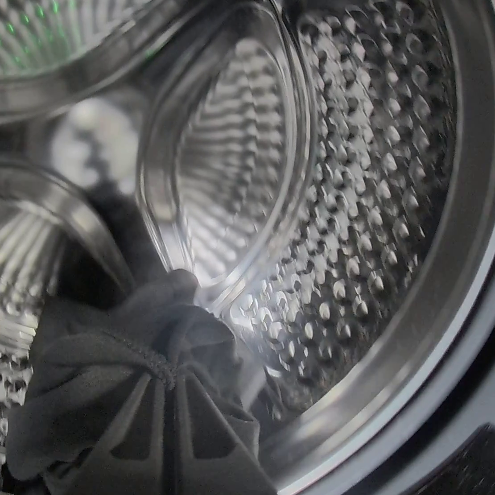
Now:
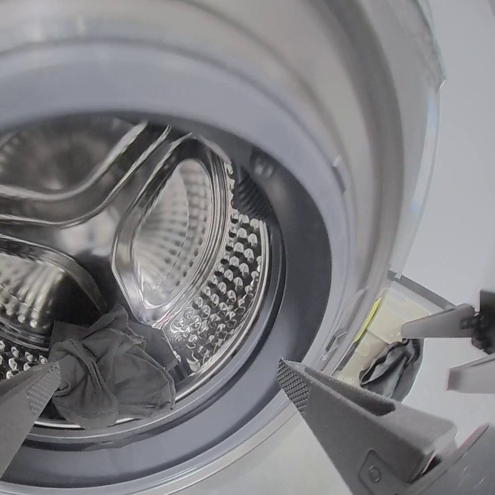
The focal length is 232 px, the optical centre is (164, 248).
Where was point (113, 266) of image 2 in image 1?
[143, 204]
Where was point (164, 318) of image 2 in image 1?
[228, 297]
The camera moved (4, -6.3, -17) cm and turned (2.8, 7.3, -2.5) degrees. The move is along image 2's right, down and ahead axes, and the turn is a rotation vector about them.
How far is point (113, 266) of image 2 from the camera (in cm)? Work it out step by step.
Match in image 1: (143, 204)
Lens distortion: small
Without the rotation = (143, 204) rotated by (-2.8, -7.3, 2.5) degrees = (115, 213)
Shift in y = 213 - 266 = -53 px
Pixels from centre = 213 - 248 = -35 px
Depth = (focal length * move down - pixels from centre * move ahead) / shift = (232 * (-6.3) - (-35) * (-17)) / (-53) = (-1461.6 - 595) / (-53) = -2056.6 / (-53) = 38.8 cm
